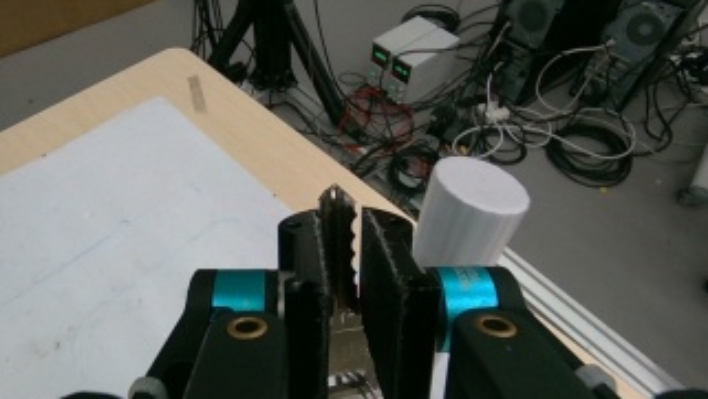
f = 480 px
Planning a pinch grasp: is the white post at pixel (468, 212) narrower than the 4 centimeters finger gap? yes
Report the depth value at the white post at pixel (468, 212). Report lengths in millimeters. The white post at pixel (468, 212) sits about 94 millimeters away.
